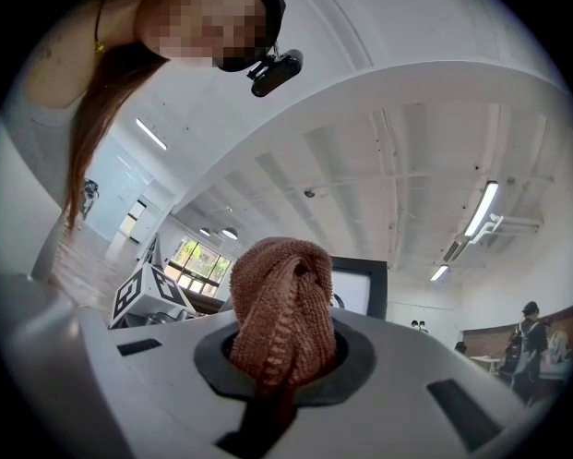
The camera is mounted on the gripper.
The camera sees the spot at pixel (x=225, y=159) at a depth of 1.53 m.
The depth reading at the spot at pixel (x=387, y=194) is 2.53 m.
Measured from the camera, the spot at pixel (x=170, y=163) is 4.28 m away.
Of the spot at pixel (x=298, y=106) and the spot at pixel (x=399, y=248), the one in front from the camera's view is the spot at pixel (x=298, y=106).
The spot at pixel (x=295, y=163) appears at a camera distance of 3.02 m.
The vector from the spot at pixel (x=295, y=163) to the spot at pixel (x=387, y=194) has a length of 2.14 m.
